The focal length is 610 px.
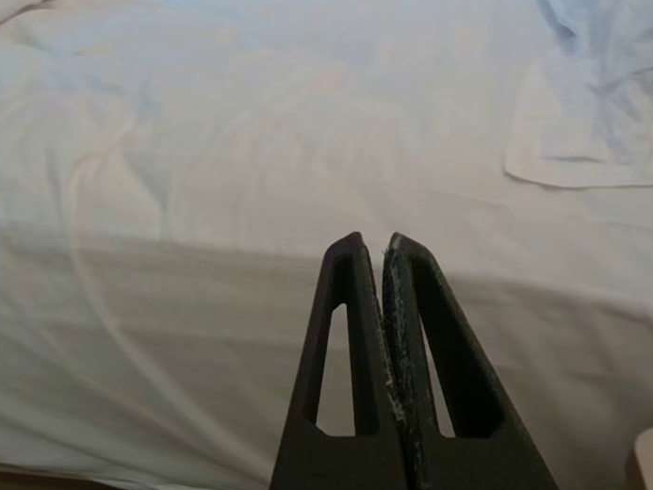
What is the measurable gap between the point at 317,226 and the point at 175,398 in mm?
160

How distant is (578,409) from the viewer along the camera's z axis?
14.55 inches

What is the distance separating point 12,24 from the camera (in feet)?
2.256

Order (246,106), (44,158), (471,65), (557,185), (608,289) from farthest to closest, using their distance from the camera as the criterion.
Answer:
(471,65)
(246,106)
(44,158)
(557,185)
(608,289)

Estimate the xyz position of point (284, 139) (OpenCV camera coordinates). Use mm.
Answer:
(-30, -74, 437)

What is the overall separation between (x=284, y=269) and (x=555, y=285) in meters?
0.160

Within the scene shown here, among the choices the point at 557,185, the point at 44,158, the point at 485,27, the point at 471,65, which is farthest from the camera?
the point at 485,27

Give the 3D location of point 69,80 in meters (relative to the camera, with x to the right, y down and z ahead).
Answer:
(-0.225, -0.143, 0.545)

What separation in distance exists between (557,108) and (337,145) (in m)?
0.165

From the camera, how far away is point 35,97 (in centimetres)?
51.0

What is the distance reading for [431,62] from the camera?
55.8cm

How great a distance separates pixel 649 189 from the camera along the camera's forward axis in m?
0.380

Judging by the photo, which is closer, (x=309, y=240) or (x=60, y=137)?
(x=309, y=240)

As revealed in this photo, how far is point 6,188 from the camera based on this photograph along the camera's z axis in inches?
16.54

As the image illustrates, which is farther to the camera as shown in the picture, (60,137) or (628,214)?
(60,137)

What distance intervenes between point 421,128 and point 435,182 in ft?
0.213

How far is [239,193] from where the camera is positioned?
0.401 m

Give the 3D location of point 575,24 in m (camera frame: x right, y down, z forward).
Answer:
(0.233, -0.206, 0.578)

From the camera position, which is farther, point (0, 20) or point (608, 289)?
point (0, 20)

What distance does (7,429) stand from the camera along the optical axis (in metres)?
0.477

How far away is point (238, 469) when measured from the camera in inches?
17.87

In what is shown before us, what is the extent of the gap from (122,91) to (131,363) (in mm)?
238

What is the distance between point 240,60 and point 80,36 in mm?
200
